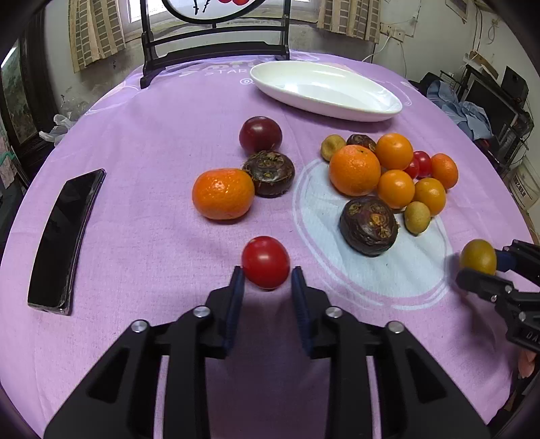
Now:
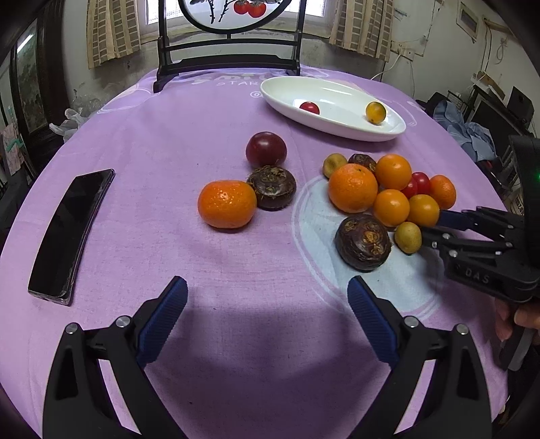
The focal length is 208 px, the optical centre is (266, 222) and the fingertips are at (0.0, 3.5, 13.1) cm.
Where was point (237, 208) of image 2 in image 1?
[234, 197]
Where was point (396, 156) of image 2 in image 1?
[396, 135]
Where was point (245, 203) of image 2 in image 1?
[243, 191]
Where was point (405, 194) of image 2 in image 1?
[409, 173]
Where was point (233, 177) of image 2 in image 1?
[228, 165]
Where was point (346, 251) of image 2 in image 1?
[352, 236]
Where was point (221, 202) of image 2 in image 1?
[217, 192]
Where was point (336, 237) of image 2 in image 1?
[341, 222]
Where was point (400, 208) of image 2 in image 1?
[406, 189]
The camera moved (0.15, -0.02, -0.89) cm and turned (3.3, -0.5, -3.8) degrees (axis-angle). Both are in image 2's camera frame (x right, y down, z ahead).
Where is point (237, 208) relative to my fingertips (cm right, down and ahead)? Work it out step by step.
Same point in image 1: (234, 197)
Lens distortion: small
Without the rotation = (234, 197) rotated by (-3.3, 0.5, 3.8) degrees = (237, 207)
Parallax in y = 207 − 208 = -1 px, too small to triangulate
Depth ≈ 13.9 cm
Right of the camera = (x − centre x) × depth / focal length = (237 − 266) × 13.9 / 208 = -1.9 cm
Down from the camera = (y − centre y) × depth / focal length = (208 − 222) × 13.9 / 208 = -0.9 cm
Offset = (right, down, depth) − fingertips = (-1.9, -0.9, 13.9) − (0.0, 3.5, 13.1) = (-1.9, -4.4, 0.8) cm
Between the fingers? no
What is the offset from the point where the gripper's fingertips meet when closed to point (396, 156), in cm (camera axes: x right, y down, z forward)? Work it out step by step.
Same point in image 1: (396, 135)
Lens distortion: too large to triangulate
Depth ≈ 16.5 cm
Right of the camera ≈ 12.5 cm
Down from the camera ≈ -6.4 cm
Offset = (right, down, depth) − fingertips = (12.5, -6.4, 16.5) − (0.0, 3.5, 13.1) = (12.5, -9.9, 3.4) cm
Between the fingers? no
